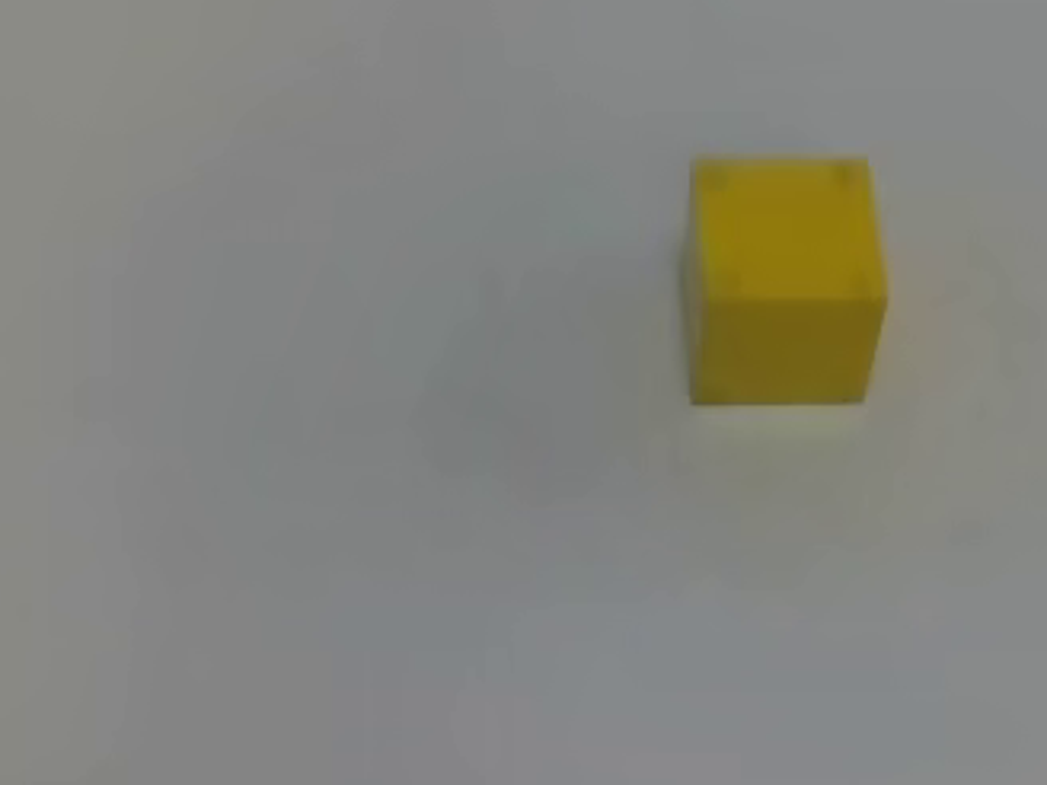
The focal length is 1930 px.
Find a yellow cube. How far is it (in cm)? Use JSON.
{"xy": [780, 282], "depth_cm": 41.2}
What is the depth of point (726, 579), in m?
0.41
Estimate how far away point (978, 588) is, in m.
0.42
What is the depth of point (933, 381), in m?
0.45
